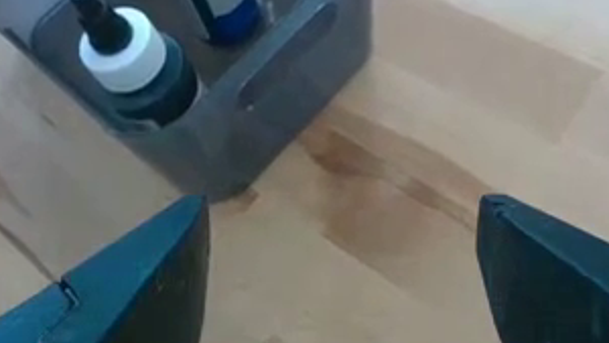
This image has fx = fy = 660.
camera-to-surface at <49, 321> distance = 7 centimetres
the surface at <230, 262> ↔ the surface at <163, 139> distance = 8 centimetres
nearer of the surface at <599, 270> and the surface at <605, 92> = the surface at <599, 270>
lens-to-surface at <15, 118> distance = 35 centimetres
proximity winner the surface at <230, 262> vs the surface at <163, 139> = the surface at <163, 139>
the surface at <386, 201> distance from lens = 29 centimetres
